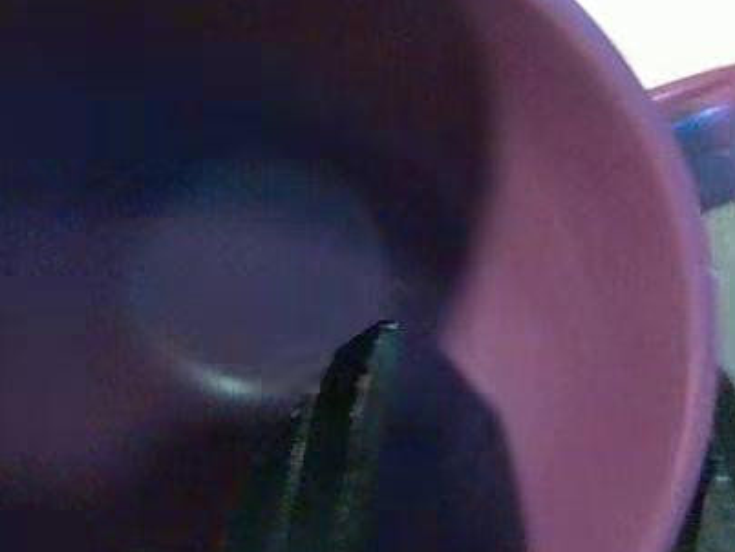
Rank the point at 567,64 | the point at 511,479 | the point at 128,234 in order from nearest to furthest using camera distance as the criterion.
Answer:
the point at 567,64 → the point at 511,479 → the point at 128,234

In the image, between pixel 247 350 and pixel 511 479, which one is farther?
pixel 247 350

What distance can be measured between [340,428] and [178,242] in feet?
0.170

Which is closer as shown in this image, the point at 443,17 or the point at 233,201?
the point at 443,17

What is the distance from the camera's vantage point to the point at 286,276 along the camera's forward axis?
4.84 inches

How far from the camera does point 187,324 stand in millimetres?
125

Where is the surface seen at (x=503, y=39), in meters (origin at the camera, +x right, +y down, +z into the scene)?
(0.012, -0.021, 0.065)

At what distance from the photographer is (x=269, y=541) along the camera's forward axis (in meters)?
0.069

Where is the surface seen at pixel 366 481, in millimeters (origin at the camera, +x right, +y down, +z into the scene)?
(0, 20, 74)

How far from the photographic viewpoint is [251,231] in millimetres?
120

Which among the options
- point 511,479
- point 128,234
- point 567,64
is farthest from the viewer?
point 128,234

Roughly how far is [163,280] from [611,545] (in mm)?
79

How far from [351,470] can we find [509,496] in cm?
2.2

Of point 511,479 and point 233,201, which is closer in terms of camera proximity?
point 511,479

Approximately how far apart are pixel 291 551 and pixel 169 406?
0.214 feet

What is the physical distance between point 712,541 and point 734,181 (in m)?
0.048

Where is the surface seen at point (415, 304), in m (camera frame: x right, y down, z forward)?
(0.007, 0.004, 0.112)

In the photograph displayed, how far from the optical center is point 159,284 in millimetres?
121

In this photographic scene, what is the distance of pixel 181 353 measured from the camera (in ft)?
0.415

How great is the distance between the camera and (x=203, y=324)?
0.125m

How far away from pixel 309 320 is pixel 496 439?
4.3 centimetres

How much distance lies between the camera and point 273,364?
0.124m

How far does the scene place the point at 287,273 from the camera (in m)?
0.123
